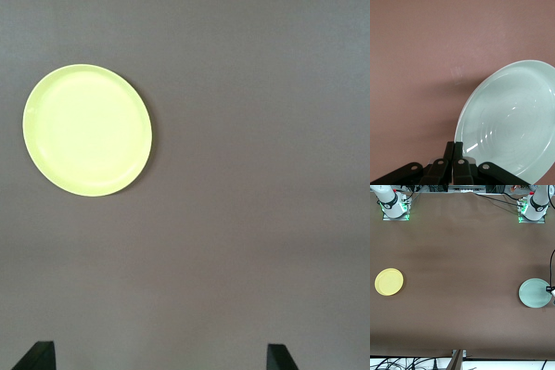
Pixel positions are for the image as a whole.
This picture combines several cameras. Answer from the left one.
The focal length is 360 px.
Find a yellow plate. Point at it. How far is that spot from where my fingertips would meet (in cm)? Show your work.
Where the fingertips would meet: pixel (165, 352), depth ~ 16.4 cm
Yellow plate: pixel (87, 129), depth ~ 52.7 cm
Ahead = object depth - fingertip depth = 52.7 - 16.4 = 36.3 cm
Right of the fingertips ~ -13.8 cm
Down from the fingertips ~ -19.6 cm
Distance = sqrt(ahead**2 + right**2 + down**2) = sqrt(36.3**2 + (-13.8)**2 + (-19.6)**2) = 43.5 cm
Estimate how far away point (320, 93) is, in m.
0.505
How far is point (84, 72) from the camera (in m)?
0.496
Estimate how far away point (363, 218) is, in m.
0.566
